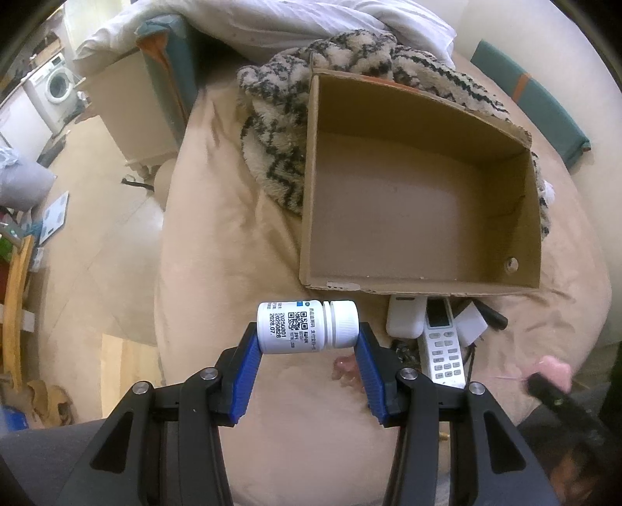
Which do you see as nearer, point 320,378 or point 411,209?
point 320,378

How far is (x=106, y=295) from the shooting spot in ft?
2.17

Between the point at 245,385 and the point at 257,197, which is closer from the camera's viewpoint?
the point at 245,385

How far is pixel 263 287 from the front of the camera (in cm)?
24.4

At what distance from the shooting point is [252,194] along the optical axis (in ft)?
0.93

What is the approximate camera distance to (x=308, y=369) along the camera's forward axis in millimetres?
219

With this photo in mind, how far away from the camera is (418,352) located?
23.0 centimetres

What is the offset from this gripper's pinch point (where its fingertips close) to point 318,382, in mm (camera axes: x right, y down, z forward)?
(11, 80, 85)

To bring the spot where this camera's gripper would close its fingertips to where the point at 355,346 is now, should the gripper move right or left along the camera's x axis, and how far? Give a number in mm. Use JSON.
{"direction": "right", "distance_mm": 23}

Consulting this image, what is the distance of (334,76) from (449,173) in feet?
0.69

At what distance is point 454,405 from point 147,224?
1.00m

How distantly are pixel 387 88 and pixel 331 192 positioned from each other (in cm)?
13.3

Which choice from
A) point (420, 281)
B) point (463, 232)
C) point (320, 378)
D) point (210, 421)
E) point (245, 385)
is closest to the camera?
point (210, 421)

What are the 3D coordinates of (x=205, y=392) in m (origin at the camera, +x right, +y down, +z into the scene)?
(-0.035, 0.043, 0.067)

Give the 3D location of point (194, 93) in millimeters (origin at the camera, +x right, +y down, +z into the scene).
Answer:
(-231, -350, 355)

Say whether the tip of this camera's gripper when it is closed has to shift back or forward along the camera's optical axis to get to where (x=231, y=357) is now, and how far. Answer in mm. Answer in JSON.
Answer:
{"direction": "back", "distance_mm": 41}

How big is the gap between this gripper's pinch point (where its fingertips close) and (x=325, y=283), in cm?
4.8

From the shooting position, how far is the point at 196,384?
2.76 inches

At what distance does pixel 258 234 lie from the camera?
26.4cm

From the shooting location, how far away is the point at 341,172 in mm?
265

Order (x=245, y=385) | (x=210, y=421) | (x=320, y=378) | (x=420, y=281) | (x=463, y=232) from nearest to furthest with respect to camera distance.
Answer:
(x=210, y=421), (x=245, y=385), (x=320, y=378), (x=420, y=281), (x=463, y=232)

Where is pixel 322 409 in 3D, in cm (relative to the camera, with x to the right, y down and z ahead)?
(1.4, 14.2, 20.6)

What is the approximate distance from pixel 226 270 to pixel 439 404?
23.1 cm

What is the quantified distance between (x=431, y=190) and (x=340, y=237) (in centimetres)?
14.1

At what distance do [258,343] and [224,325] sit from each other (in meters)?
0.14

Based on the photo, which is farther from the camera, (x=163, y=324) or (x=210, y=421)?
(x=163, y=324)

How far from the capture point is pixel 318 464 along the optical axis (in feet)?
0.60
